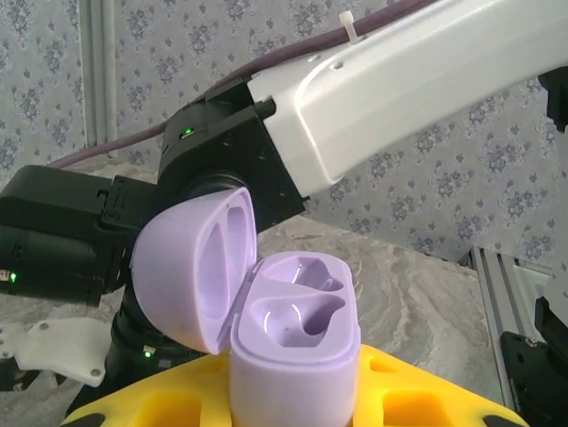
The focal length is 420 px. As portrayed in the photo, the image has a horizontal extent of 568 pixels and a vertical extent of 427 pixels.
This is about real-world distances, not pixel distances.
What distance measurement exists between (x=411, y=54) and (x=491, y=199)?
571mm

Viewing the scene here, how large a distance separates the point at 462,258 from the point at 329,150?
62.5 centimetres

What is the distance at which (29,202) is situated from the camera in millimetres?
202

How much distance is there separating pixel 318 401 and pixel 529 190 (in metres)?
0.714

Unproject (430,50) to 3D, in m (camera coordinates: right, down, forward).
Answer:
(0.067, -0.075, 0.191)

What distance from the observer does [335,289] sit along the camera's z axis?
85 millimetres

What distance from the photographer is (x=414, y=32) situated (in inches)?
7.47

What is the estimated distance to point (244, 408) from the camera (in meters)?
0.066

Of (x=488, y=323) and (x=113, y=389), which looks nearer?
(x=113, y=389)

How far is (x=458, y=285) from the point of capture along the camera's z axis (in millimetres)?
614

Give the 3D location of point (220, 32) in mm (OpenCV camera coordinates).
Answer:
(-104, -297, 685)

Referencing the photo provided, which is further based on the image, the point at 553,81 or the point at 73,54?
the point at 73,54

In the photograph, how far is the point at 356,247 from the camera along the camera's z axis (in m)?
0.653

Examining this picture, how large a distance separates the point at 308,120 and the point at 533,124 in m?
0.562

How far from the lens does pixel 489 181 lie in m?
0.671

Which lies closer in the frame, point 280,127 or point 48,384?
point 280,127

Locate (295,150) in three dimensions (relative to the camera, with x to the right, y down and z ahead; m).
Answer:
(0.005, -0.029, 0.197)

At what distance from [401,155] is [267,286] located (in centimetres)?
65.1

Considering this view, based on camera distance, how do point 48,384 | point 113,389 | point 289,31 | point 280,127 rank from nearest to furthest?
point 280,127, point 113,389, point 48,384, point 289,31

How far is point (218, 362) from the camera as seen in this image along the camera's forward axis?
8.5 cm

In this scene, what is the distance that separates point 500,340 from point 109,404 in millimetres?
564

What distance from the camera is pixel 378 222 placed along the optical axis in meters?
0.757

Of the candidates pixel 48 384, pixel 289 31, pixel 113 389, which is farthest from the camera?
pixel 289 31
